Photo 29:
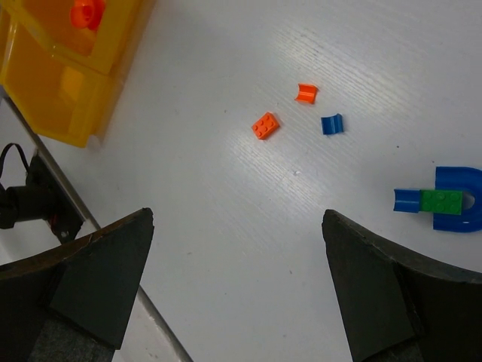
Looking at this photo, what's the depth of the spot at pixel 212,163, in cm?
34.2
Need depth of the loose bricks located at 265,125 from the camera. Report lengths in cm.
29.4
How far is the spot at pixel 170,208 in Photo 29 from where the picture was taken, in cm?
38.3
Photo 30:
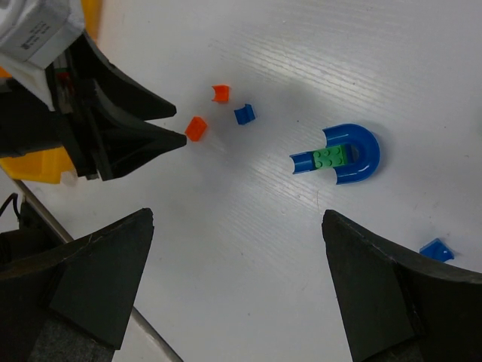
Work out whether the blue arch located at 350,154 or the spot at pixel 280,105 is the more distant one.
spot at pixel 280,105
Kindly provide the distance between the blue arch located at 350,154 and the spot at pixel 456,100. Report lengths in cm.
7.9
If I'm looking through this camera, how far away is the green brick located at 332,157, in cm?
22.9
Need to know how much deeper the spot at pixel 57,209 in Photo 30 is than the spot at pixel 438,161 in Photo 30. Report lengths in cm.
34.2
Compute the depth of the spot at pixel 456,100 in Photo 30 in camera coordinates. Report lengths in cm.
20.5
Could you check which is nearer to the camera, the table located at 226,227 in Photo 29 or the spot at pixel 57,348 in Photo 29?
spot at pixel 57,348 in Photo 29
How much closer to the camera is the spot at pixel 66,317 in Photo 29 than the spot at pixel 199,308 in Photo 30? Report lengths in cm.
28.8
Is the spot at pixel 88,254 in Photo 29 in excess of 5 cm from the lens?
Yes
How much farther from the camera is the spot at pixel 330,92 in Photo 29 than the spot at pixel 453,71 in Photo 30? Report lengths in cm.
6.0
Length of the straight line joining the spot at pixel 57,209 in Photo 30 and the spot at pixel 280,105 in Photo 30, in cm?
49.8
